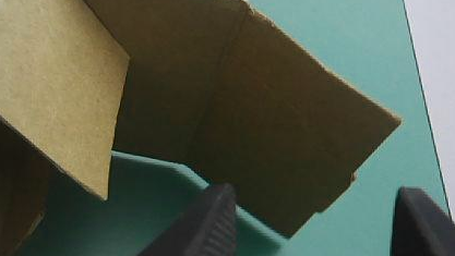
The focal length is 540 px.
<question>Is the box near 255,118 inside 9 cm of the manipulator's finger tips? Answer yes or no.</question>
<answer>no</answer>
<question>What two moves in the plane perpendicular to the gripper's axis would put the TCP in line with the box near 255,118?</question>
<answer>left by 3.3 cm, down by 5.7 cm</answer>
